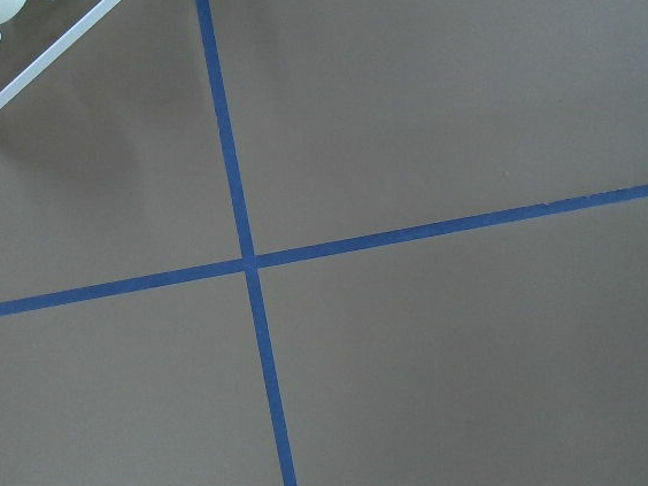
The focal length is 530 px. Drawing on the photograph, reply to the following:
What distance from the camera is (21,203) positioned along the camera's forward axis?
1.331 feet

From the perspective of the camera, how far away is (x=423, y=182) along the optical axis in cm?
41.2

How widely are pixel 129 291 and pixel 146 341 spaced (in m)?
0.040

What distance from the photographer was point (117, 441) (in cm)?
40.6

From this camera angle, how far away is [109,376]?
15.99 inches

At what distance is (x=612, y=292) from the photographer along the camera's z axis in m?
0.414

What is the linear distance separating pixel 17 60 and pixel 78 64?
45mm

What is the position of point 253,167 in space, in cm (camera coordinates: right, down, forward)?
(-5.4, -5.8, 40.9)

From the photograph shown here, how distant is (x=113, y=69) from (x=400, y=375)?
318mm

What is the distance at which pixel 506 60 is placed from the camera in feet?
1.357

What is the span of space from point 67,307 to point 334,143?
237 mm

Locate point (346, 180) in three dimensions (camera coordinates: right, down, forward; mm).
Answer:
(17, -47, 410)

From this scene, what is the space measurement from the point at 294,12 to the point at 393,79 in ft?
0.297

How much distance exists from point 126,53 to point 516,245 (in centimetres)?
33.0

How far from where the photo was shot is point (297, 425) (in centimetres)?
40.9

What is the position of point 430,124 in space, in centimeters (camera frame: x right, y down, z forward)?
(8.2, -9.1, 41.2)

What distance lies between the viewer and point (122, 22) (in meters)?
0.407

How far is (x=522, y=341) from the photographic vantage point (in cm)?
41.3
